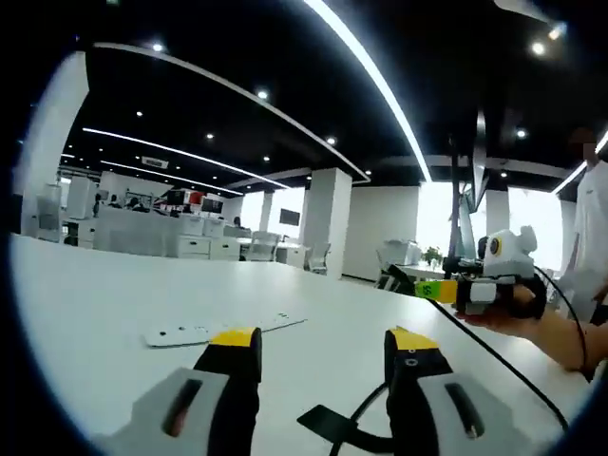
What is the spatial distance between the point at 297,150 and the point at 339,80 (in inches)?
90.06

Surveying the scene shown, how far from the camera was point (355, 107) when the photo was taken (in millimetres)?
2576

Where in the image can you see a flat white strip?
[220,329]

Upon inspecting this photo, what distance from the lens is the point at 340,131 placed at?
3289 millimetres

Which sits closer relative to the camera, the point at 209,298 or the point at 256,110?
the point at 209,298

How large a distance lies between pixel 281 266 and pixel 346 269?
480.4 cm

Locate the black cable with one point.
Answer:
(494, 353)

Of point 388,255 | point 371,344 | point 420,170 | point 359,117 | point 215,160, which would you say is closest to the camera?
point 371,344

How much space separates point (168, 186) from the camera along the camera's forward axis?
18.908 feet

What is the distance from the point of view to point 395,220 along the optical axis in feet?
16.07

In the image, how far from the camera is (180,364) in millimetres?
146

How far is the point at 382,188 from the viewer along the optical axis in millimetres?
5218

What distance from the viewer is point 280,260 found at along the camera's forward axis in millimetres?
2985

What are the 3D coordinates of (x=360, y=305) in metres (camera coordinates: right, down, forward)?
(0.114, 0.195, 0.511)

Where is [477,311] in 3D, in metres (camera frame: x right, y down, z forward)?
(0.201, 0.098, 0.179)

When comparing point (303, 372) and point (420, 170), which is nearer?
point (303, 372)

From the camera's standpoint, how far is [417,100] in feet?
6.68

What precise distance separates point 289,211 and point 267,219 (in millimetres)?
1673

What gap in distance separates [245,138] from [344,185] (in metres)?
2.52

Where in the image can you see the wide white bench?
(85,304)
